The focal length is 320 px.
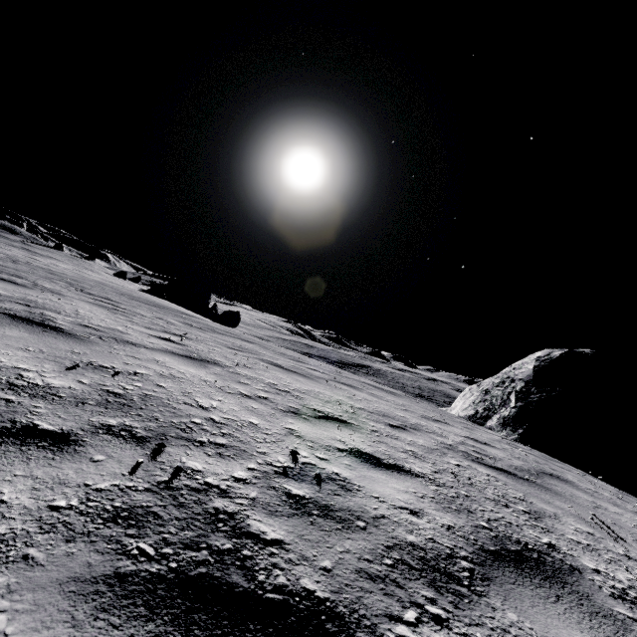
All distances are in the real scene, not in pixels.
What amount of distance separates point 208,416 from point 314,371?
572 centimetres

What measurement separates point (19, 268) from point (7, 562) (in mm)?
12283

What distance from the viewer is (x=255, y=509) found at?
4.84 feet

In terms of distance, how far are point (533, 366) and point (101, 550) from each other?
47.9 feet

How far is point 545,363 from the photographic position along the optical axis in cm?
1219

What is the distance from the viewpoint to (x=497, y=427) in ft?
36.9

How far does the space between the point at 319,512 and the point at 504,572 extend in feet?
3.35

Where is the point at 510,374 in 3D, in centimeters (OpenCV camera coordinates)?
(786, 231, 1307)

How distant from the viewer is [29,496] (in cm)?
113

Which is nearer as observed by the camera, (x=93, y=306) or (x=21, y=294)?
(x=21, y=294)

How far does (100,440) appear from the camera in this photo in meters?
1.63

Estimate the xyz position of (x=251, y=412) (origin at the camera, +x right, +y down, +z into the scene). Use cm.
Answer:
(-62, 86, 292)

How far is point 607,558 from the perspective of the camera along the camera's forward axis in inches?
93.5

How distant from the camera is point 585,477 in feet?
23.1

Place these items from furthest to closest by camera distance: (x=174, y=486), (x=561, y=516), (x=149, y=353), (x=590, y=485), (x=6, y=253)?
(x=6, y=253) > (x=590, y=485) > (x=149, y=353) > (x=561, y=516) > (x=174, y=486)

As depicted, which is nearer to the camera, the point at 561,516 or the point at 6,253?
the point at 561,516

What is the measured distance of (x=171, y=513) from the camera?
128 centimetres

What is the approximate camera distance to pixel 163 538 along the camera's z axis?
1.13m

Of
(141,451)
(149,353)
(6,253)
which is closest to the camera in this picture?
(141,451)

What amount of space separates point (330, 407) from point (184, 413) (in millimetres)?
2411

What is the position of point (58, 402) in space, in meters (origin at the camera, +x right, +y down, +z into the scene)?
(-1.55, 0.50, 1.90)

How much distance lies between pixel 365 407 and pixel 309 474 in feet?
11.5

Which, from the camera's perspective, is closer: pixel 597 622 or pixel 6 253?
pixel 597 622
